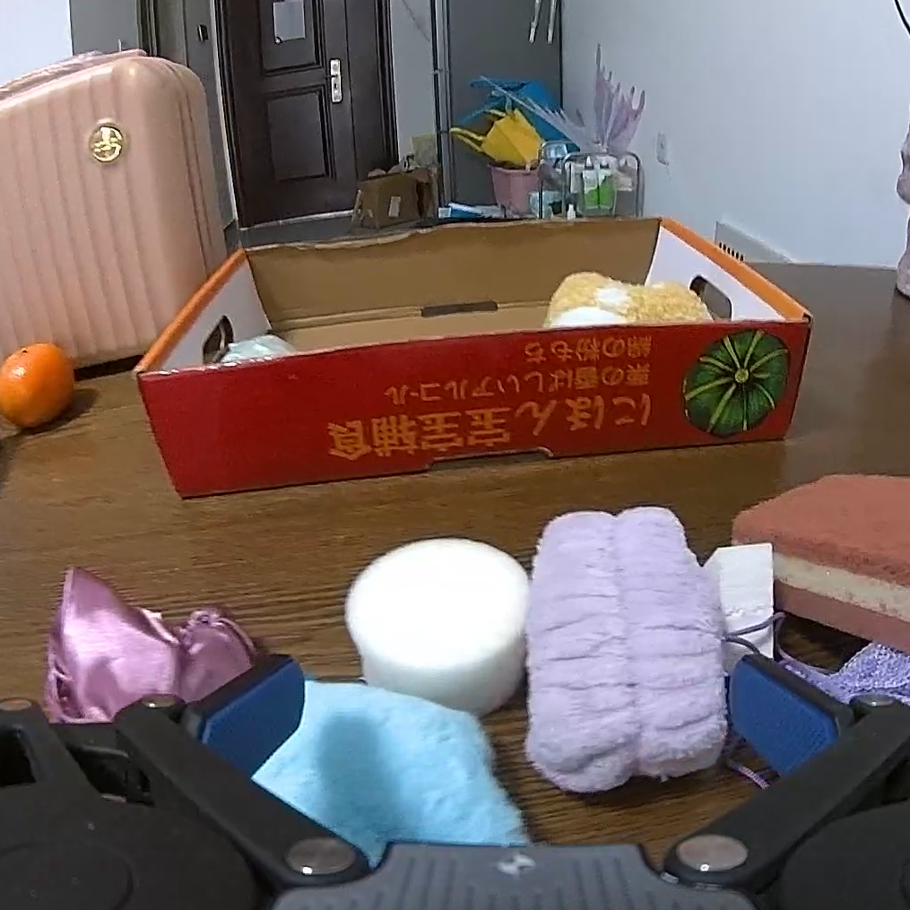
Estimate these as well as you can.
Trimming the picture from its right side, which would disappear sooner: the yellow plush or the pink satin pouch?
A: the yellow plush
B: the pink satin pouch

A

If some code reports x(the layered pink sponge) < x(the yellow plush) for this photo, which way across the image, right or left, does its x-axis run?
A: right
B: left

B

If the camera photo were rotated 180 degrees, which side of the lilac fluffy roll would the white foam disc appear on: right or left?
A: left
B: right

B

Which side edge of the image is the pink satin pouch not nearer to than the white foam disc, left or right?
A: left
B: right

B

